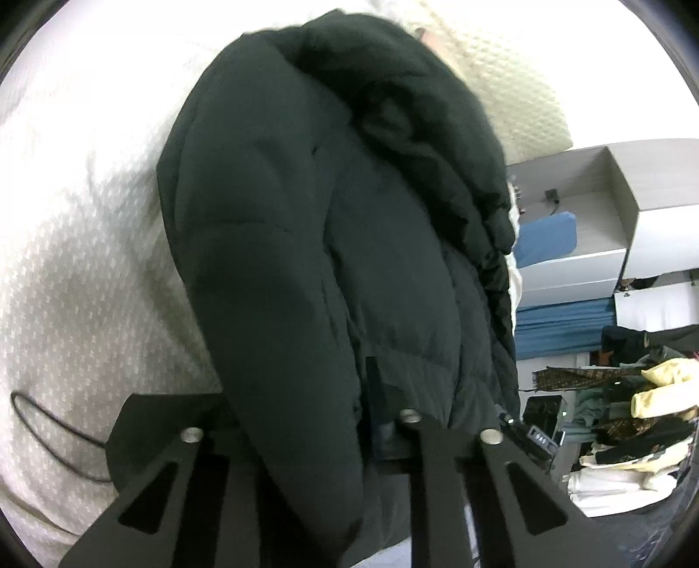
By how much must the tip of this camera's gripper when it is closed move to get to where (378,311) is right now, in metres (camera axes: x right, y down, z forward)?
(0.022, -0.024, 0.031)

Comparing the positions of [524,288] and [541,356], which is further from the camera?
[541,356]

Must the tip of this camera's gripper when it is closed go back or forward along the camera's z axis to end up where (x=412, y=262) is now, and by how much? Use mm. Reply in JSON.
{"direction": "forward", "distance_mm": 70}

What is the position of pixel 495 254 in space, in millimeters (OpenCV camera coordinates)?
(216, -56, 336)

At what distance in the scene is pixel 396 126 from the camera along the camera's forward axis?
18.2cm

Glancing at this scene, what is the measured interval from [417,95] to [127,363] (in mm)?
267

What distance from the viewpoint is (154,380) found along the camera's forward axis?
10.7 centimetres

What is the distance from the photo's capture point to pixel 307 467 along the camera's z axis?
0.061m

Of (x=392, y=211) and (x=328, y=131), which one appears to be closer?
(x=328, y=131)

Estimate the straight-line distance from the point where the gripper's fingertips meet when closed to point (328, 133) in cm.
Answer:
15.4

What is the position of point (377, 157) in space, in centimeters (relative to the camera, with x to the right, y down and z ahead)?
(2.9, -11.6, 20.8)

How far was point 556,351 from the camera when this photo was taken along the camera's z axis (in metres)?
1.621

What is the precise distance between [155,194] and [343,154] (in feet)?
0.427

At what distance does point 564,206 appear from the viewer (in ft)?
3.852

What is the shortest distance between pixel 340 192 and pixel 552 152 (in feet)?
4.818

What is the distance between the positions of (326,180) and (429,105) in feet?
0.396

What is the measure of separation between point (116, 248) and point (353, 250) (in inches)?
5.27

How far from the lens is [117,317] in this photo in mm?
96

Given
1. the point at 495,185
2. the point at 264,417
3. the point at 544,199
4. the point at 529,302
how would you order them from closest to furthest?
the point at 264,417
the point at 495,185
the point at 544,199
the point at 529,302

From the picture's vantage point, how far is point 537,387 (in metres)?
1.092

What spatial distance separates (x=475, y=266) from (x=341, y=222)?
10.82 inches

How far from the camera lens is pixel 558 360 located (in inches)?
64.41

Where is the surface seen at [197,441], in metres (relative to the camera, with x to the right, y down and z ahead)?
(-0.043, 0.043, 0.061)

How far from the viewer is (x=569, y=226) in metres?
0.891

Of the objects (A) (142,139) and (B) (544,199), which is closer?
(A) (142,139)

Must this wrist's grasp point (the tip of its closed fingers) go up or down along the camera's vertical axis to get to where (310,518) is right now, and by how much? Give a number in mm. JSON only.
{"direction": "down", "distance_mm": 30}

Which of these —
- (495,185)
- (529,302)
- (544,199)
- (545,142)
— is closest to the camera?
(495,185)
